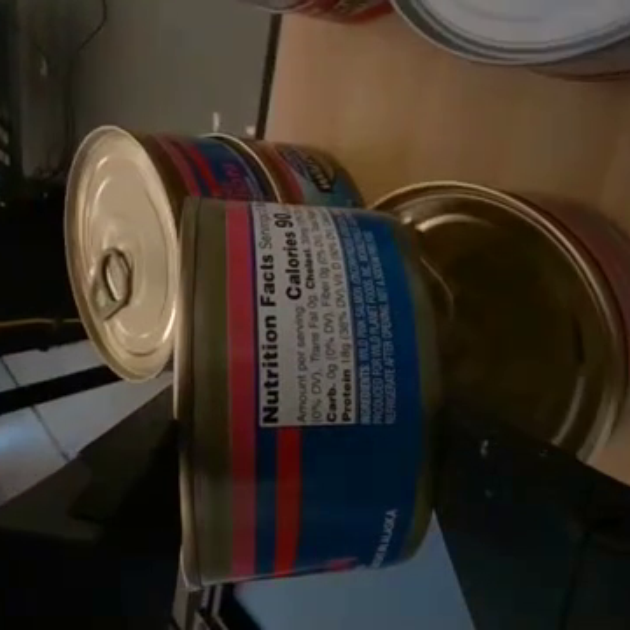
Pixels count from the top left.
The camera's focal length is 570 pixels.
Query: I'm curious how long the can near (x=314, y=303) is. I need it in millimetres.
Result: 67 millimetres
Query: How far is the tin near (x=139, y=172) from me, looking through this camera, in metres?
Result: 0.167 metres
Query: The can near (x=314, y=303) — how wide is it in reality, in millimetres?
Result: 44 millimetres
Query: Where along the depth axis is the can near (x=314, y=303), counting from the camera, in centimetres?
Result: 9.4 centimetres
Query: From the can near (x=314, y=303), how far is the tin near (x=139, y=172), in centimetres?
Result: 9.5 centimetres
